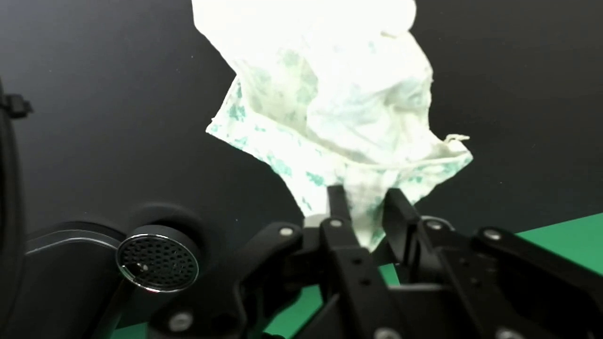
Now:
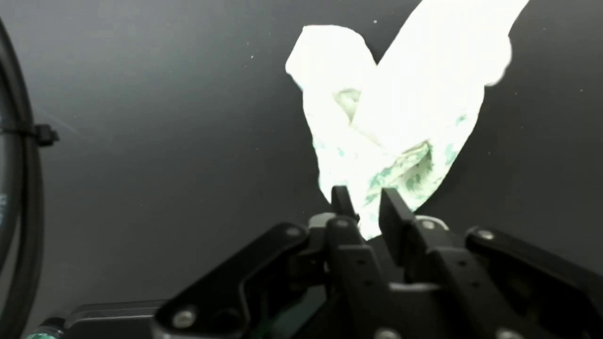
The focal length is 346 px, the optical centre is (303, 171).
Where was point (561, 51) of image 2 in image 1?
out of view
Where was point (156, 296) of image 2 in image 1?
[45, 223]
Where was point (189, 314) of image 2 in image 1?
on the gripper
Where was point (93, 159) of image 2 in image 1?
out of view
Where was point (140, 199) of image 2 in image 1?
out of view
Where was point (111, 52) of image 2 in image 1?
out of view
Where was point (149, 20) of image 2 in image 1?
out of view
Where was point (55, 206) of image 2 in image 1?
out of view
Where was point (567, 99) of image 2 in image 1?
out of view
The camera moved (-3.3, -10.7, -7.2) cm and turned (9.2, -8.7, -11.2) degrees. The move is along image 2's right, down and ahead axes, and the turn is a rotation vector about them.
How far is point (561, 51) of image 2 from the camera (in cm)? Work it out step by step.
Same point in image 1: out of view, so can't triangulate
Depth by eye ≈ 28.9 cm
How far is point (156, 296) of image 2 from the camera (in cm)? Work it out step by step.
Same point in image 1: (45, 223)
Lens distortion: small
With the camera's turn undone = (45, 223) rotated by (-9.2, 8.7, 11.2) degrees = (104, 230)
Parallax in y = 230 - 296 = -66 px
Pixels from centre = 230 - 171 = 59 px
Depth = (focal length · move down - pixels from centre · move ahead) / parallax = (346 · (-10.7) - 59 · (-7.2)) / (-66) = (-3702.2 - (-424.8)) / (-66) = -3277.4 / (-66) = 49.7 cm
